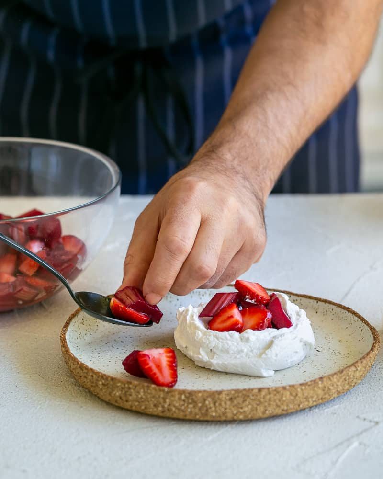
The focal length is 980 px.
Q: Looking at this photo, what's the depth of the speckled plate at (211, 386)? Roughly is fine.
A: 66 centimetres
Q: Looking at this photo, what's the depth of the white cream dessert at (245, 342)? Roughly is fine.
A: 67 centimetres
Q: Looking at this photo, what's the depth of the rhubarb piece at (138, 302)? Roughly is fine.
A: 73 centimetres
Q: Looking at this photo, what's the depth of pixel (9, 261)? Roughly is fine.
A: 76 centimetres
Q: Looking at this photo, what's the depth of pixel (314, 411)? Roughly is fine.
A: 65 centimetres
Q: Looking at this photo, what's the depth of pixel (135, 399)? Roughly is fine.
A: 64 centimetres
